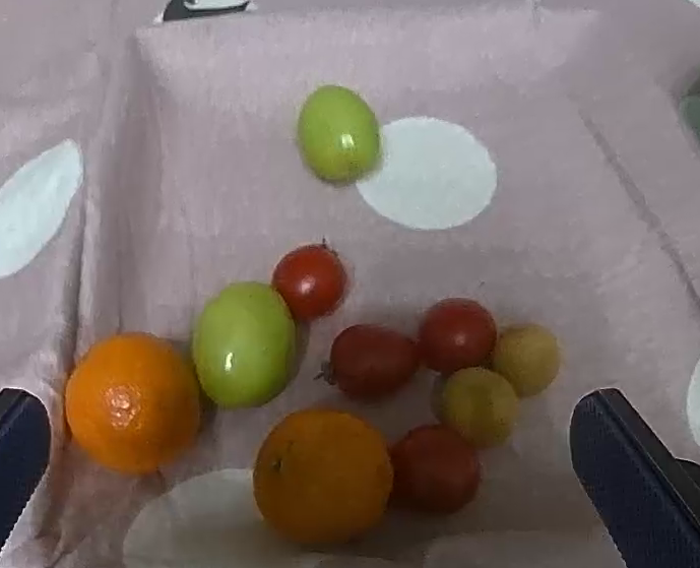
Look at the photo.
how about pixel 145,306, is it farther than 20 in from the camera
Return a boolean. False
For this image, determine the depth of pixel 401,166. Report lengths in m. The depth is 0.293 m.
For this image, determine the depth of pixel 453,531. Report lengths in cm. It's 19.6 cm away.
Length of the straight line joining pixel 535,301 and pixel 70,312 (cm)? About 18.0 cm apart.
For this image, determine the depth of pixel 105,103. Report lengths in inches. Estimated at 10.9 in.
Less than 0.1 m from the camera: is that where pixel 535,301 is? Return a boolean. False
